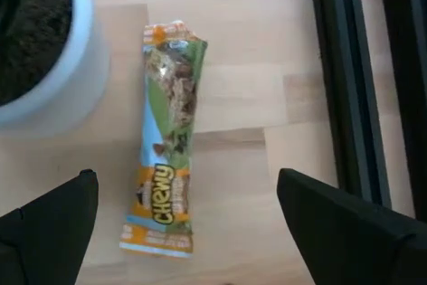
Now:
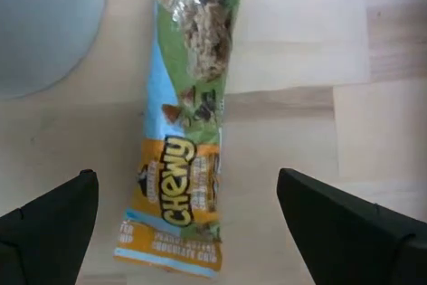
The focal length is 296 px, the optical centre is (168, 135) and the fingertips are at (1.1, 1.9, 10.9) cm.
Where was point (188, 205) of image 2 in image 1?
[171, 209]
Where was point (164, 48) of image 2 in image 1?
[153, 107]
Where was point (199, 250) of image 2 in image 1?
[178, 240]
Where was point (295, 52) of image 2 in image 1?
[238, 105]
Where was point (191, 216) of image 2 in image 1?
[172, 217]
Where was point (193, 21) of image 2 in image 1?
[171, 89]
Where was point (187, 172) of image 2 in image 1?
[170, 187]
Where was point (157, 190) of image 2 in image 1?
[150, 200]
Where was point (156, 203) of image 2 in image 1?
[149, 208]
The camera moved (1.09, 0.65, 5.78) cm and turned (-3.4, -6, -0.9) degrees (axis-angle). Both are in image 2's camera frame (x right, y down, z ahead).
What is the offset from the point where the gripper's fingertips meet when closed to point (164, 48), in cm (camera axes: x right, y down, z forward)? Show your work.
In image 1: (153, 107)
Lens distortion: small
Without the rotation = (153, 107) rotated by (3.4, 6, 0.9) degrees = (185, 89)
Disparity in y = 89 - 48 = 41 px
Pixels from centre = 89 - 135 = -46 px
Depth = (focal length · move down - pixels from centre · move ahead) / disparity = (296 · 0.65 - (-46) · 5.78) / 41 = (192.4 - (-265.88)) / 41 = 458.28 / 41 = 11.2 cm
Right of the camera = (x - centre x) · depth / focal length = (164 - 168) · 11.2 / 296 = -0.2 cm
Down from the camera = (y - centre y) · depth / focal length = (48 - 135) · 11.2 / 296 = -3.3 cm
From the fingertips = (right, down, depth) - fingertips = (-0.2, -3.3, 11.2) - (1.1, 1.9, 10.9) = (-1.3, -5.2, 0.3) cm
Between the fingers? no
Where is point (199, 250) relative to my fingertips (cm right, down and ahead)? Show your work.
In image 1: (178, 240)
Lens distortion: small
Without the rotation = (178, 240) rotated by (3.4, 6, 0.9) degrees = (207, 222)
Disparity in y = 222 - 250 = -28 px
Pixels from centre = 222 - 135 = 87 px
Depth = (focal length · move down - pixels from centre · move ahead) / disparity = (296 · 0.65 - 87 · 5.78) / (-28) = (192.4 - 502.86) / (-28) = -310.46 / (-28) = 11.1 cm
Right of the camera = (x - centre x) · depth / focal length = (199 - 168) · 11.1 / 296 = 1.2 cm
Down from the camera = (y - centre y) · depth / focal length = (250 - 135) · 11.1 / 296 = 4.3 cm
From the fingertips = (right, down, depth) - fingertips = (1.2, 4.3, 11.1) - (1.1, 1.9, 10.9) = (0.1, 2.4, 0.2) cm
Between the fingers? no
